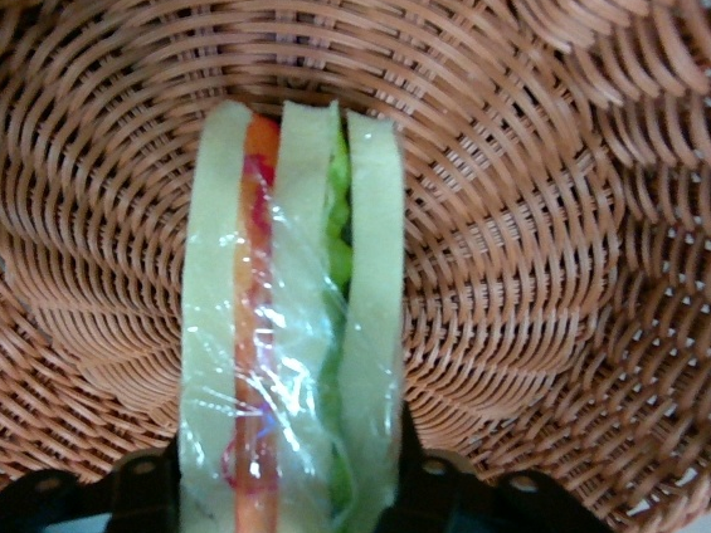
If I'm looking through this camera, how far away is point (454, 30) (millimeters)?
I'd estimate 120 mm.
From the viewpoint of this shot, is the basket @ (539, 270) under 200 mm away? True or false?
true
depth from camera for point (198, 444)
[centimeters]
About 10.3 cm.
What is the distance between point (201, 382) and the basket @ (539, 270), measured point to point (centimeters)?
They're about 10.7 cm apart.
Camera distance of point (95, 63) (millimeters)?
Estimated at 132 mm.
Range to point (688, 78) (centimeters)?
Looks like 10.0 cm.
